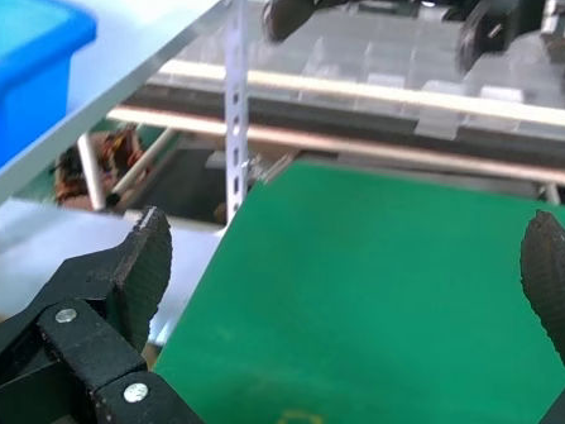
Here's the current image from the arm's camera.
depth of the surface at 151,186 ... 56 inches
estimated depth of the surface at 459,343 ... 21 inches
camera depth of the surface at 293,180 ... 30 inches
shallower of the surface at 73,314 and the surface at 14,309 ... the surface at 73,314
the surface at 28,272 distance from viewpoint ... 30 inches
